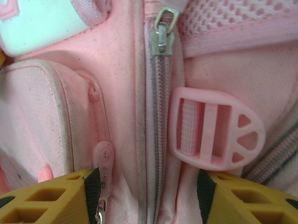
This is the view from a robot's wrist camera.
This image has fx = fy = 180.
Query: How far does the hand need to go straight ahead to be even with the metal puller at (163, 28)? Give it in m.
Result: Approximately 0.012 metres
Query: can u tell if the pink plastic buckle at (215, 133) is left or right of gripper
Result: Right
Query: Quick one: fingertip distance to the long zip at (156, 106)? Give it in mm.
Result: Approximately 40 millimetres
